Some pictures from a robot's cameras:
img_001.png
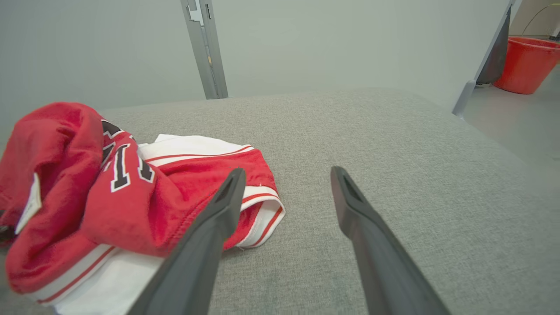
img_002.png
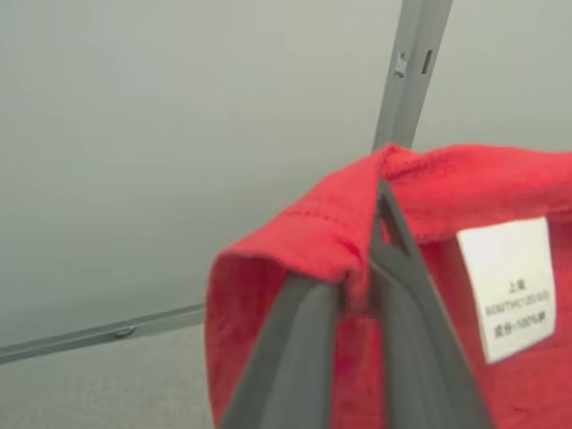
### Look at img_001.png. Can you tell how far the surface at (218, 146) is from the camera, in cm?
23.1 cm

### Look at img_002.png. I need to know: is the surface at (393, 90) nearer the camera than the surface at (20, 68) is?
no

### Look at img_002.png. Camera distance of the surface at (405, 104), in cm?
58.4 cm

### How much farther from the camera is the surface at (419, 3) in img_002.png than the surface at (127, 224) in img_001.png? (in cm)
36.3 cm

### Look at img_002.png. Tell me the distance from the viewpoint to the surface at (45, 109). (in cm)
46.2 cm

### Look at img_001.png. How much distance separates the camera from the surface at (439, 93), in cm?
85.7 cm

